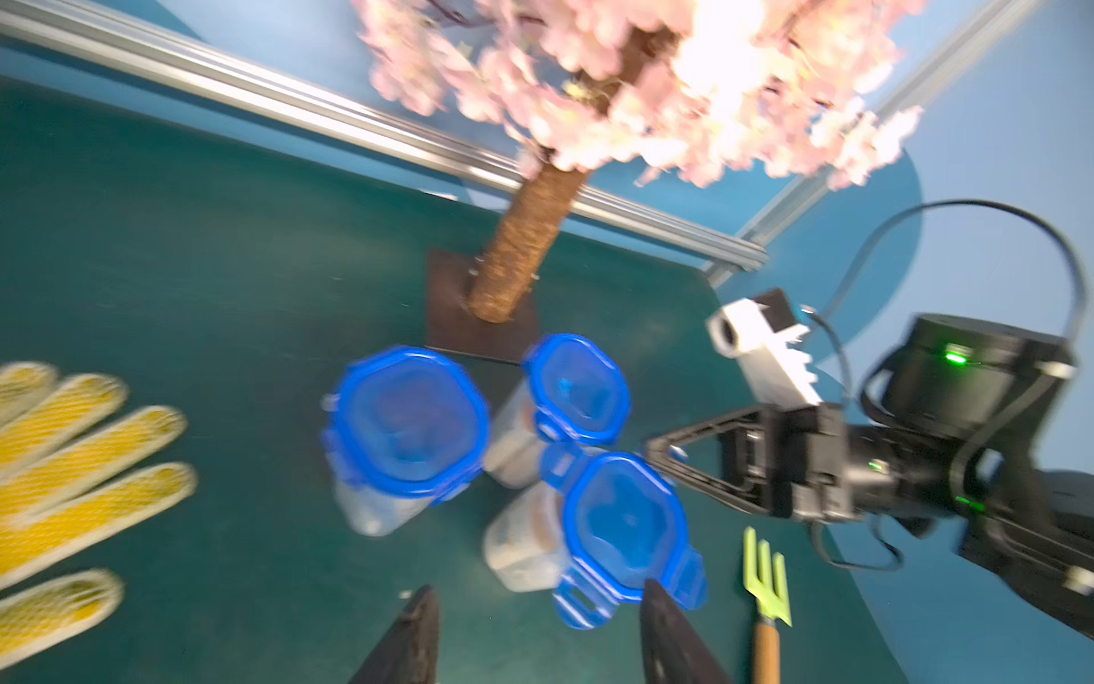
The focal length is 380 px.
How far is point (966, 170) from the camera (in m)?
0.502
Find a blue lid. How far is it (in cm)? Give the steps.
Location: (575, 381)
Endpoints: (565, 334), (591, 444)
Span in pixels = √((591 − 565)² + (444 − 334)²) = 113 px
Real span ≈ 8.1 cm
Depth = focal length × real span ÷ span in pixels = 380 × 8.1 ÷ 113 = 27.2 cm
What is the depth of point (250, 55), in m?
0.368
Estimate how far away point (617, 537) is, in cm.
25.2
